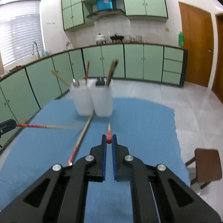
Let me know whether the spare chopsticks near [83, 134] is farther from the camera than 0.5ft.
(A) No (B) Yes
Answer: (B) Yes
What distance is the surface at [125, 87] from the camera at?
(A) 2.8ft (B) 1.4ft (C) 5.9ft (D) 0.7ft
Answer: (C) 5.9ft
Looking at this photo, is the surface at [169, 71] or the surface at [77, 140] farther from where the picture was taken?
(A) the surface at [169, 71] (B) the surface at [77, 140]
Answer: (A) the surface at [169, 71]
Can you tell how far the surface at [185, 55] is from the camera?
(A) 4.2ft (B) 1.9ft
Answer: (A) 4.2ft
